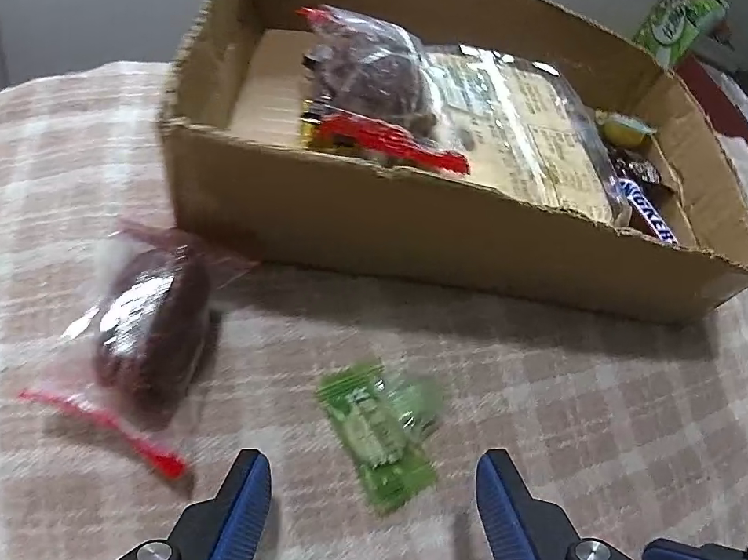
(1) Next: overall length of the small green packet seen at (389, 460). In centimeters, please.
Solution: Probably 4.8cm.
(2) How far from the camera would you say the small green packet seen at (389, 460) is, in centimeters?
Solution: Roughly 15.0cm.
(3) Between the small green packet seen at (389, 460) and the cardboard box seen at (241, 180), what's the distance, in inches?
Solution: Somewhere around 3.8in.
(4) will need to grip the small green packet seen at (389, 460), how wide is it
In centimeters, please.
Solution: It's about 2.0cm across.
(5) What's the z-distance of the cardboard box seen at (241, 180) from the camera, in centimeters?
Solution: 12.5cm or so.
